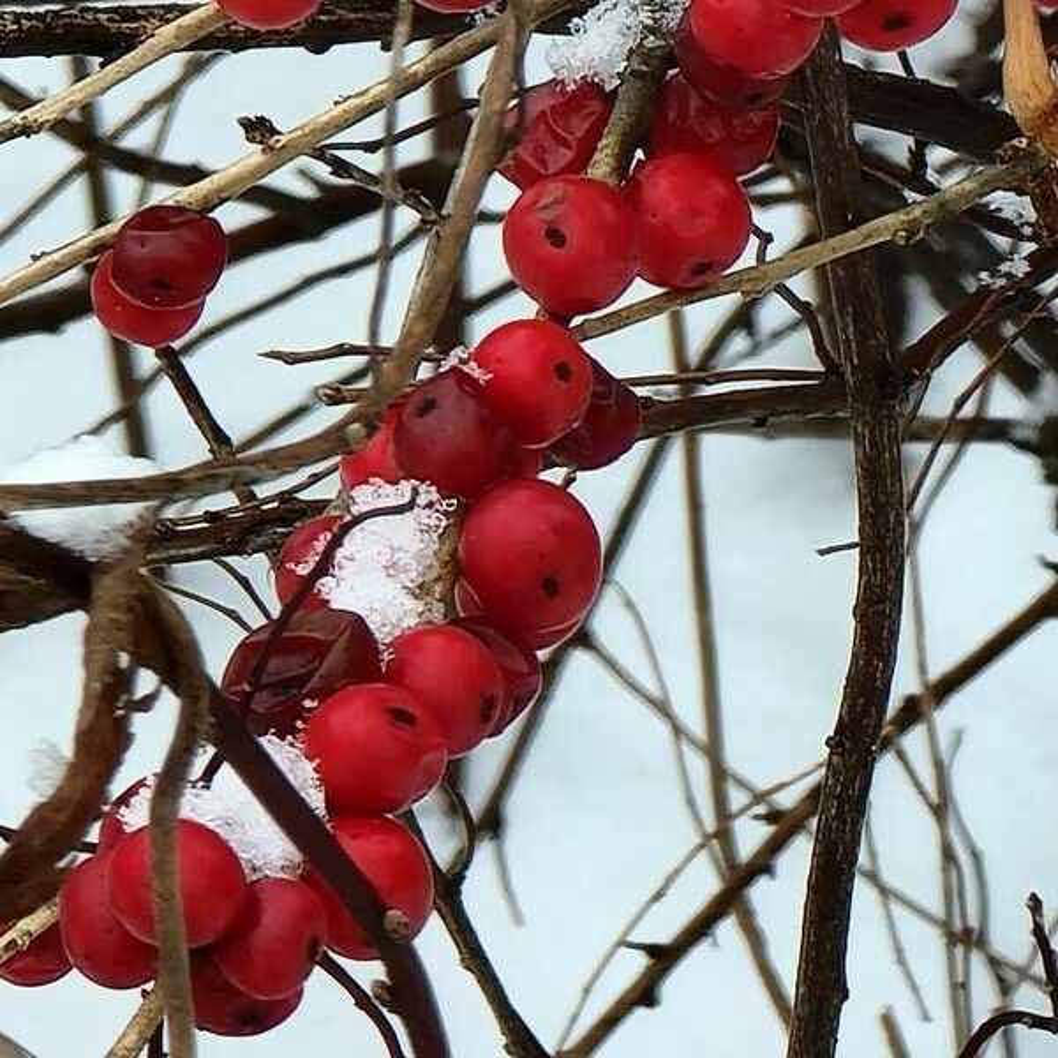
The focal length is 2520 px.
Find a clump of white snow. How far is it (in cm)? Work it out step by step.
Location: (244, 812)
Edge pixels: (119, 815), (325, 810)
Size in the image = √((325 - 119)² + (815 - 810)²) = 206 px
Physical size ≈ 1.1 cm
Depth = focal length · physical size / size in the image = 2520 · 1.1 / 206 = 13.5 cm
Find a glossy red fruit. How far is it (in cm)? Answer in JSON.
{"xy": [298, 667], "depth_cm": 13.7}
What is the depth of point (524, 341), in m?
0.14
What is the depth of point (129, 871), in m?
0.12
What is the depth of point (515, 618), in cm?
14.3
